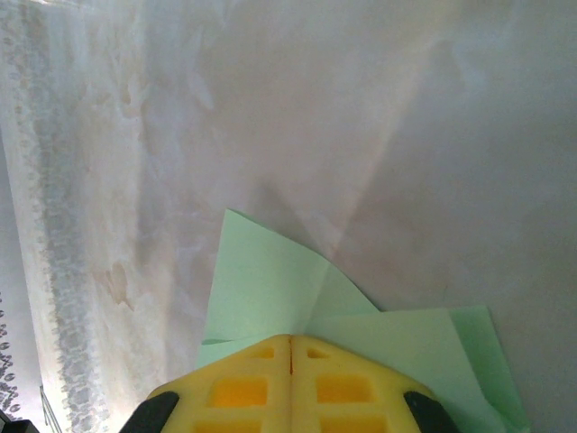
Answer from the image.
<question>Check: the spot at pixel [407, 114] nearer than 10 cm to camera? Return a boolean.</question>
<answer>True</answer>
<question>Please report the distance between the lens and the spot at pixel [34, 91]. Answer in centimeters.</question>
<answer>Approximately 31.9 cm</answer>
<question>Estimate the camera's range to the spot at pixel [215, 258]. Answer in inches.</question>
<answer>Approximately 4.8 in</answer>
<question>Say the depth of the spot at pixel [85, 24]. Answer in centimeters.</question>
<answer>Approximately 19.1 cm</answer>
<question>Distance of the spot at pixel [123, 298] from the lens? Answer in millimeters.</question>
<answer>Approximately 207 mm</answer>
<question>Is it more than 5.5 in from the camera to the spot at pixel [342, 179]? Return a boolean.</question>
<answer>False</answer>
